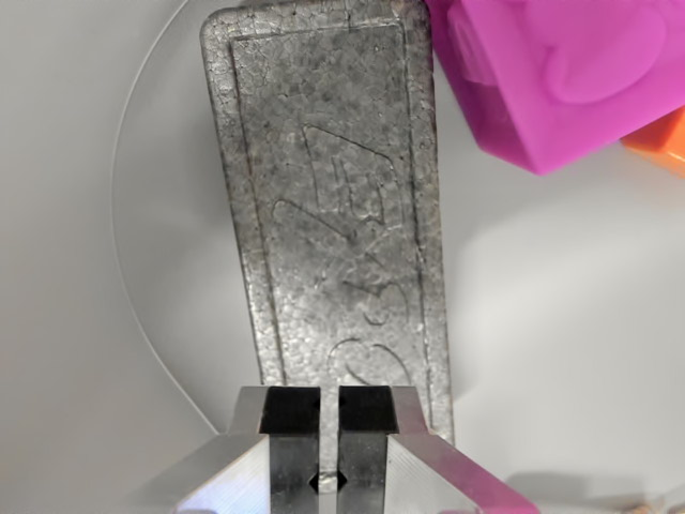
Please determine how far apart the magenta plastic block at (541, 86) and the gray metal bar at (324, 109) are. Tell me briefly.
Estimated: 0.048 metres.

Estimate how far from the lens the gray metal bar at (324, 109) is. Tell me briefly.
0.126 metres or so.

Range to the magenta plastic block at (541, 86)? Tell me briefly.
0.102 metres from the camera.

